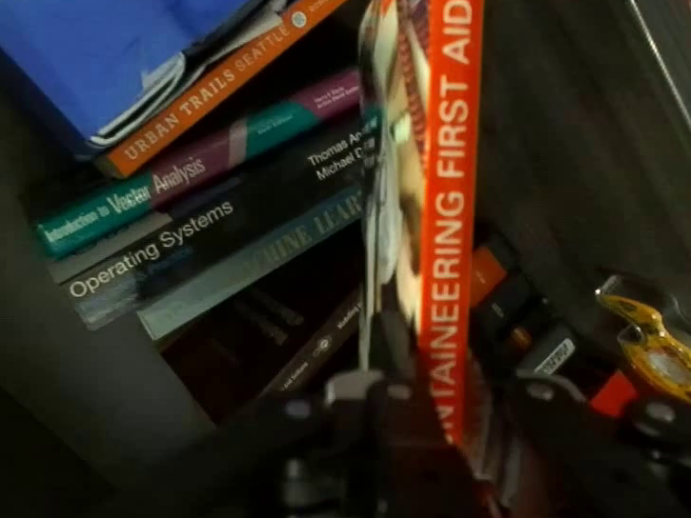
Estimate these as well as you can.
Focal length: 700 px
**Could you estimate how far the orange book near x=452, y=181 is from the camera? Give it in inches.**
It's about 5.3 inches away.

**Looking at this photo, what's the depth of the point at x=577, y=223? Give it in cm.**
Estimated at 41.9 centimeters.

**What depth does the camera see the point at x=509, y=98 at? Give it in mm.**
I'd estimate 382 millimeters.

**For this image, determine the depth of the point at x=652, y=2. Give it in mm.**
Around 283 millimeters.

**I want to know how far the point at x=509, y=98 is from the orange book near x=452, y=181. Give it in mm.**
Close to 264 millimeters.

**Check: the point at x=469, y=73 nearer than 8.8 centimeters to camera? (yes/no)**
no

